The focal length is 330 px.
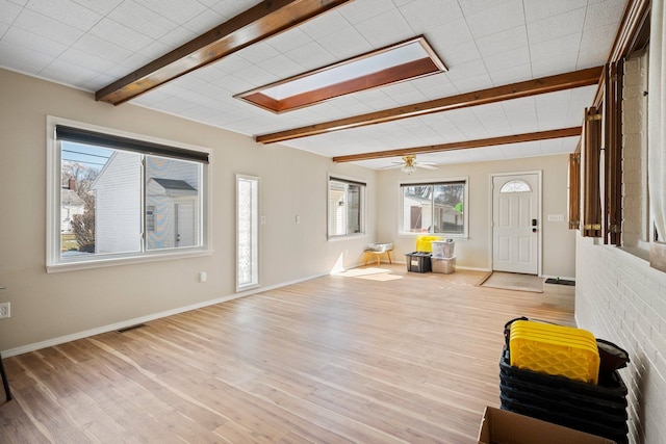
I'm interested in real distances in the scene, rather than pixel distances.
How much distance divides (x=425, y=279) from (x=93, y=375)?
5.32m

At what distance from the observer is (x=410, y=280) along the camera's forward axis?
6.37 metres

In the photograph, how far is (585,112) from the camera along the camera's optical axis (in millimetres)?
2369

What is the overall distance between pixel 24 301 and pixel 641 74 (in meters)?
4.86

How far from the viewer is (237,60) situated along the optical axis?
274 centimetres

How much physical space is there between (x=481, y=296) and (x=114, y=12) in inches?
209

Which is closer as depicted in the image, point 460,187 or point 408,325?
point 408,325

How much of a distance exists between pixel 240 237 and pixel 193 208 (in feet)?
3.16

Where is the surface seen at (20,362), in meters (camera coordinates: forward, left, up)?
(2.82, 2.63, -1.18)

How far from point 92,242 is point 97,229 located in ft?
0.49

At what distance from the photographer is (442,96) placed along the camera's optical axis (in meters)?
3.53

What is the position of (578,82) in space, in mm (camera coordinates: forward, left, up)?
(2902, -2126, 1210)

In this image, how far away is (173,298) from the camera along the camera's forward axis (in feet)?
13.7

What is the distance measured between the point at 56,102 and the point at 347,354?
362cm

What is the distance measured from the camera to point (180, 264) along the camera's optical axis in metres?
4.26

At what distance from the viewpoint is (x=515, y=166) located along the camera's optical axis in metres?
7.10

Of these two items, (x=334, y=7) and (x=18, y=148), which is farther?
(x=18, y=148)

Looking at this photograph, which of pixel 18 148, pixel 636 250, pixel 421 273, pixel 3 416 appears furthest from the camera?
pixel 421 273

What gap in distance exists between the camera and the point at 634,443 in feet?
4.73

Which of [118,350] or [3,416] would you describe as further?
[118,350]

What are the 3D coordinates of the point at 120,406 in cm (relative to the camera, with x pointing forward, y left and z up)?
(219, 140, -121)

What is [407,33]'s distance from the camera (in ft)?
7.62

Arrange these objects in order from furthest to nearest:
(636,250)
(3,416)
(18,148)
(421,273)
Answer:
(421,273) → (18,148) → (3,416) → (636,250)
